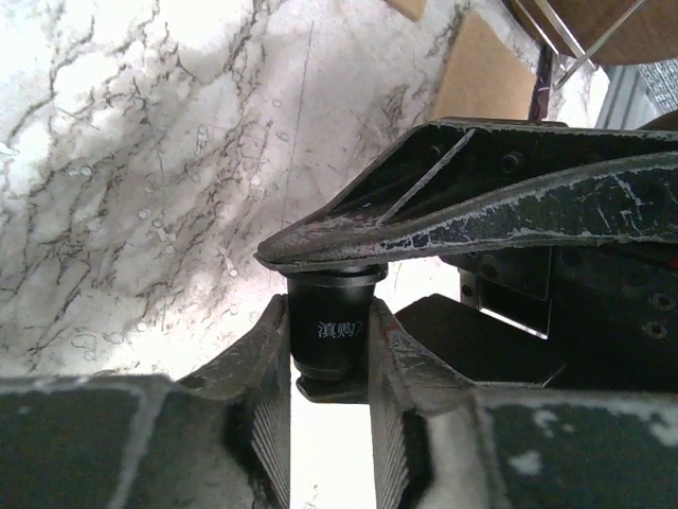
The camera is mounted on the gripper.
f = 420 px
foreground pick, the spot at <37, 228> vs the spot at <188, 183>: spot at <37, 228>
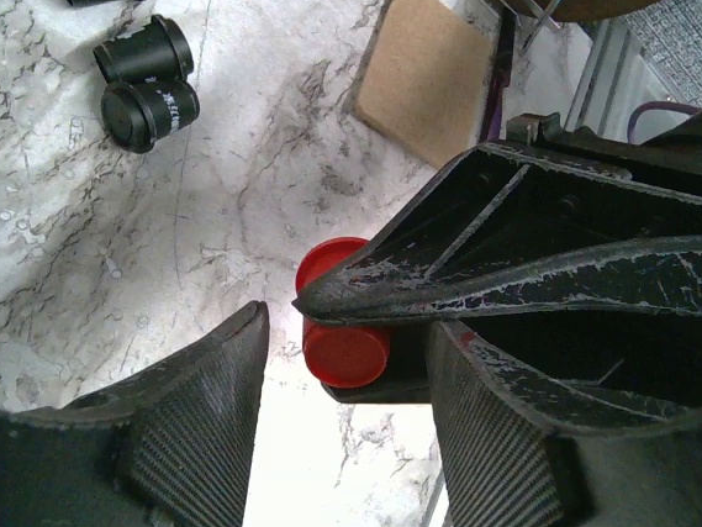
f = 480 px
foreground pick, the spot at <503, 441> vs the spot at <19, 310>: spot at <503, 441>
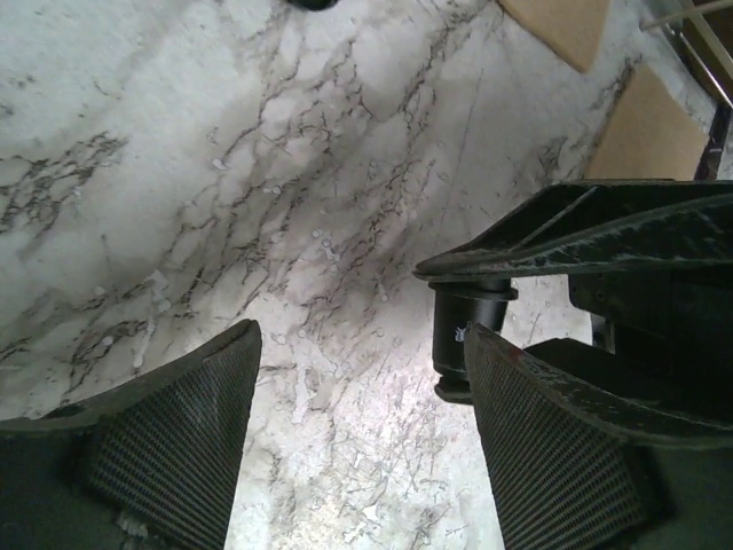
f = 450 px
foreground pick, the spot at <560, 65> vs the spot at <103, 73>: spot at <103, 73>
